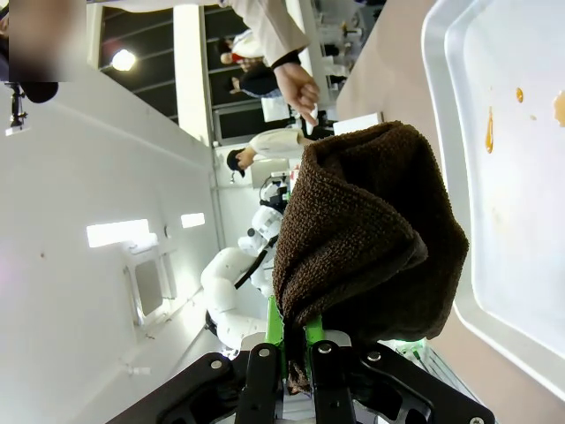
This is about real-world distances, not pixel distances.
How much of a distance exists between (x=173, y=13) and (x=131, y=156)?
3.78 m

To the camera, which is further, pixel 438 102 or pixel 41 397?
pixel 41 397

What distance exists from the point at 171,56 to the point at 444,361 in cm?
604.2

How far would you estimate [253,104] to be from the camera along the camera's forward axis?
5.56m

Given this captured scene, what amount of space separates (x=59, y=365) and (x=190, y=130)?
4369mm

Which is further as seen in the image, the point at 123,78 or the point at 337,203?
the point at 123,78

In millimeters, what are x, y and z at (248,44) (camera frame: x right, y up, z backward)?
(-380, 2001, -3337)

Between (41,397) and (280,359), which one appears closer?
(280,359)

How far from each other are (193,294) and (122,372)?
2.01 m

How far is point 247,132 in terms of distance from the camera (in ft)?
18.51

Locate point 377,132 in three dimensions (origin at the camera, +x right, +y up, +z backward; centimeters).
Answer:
(3.7, 3.3, -11.9)

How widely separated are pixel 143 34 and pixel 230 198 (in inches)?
140.77

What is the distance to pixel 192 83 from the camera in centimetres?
520.3

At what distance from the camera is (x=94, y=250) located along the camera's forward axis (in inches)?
87.71

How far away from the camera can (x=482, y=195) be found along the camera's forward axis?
0.30 meters

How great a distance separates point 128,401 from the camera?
2.12 m

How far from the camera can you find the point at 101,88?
8.256ft

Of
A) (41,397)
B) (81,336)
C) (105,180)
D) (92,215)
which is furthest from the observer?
(105,180)

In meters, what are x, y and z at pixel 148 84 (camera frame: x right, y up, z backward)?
(-2.365, 2.387, -5.075)

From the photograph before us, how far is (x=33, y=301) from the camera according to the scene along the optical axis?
1.47 m

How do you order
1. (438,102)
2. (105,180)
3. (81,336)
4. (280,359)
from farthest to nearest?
(105,180) → (81,336) → (438,102) → (280,359)

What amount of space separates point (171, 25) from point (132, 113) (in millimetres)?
3093

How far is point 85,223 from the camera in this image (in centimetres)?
216.2
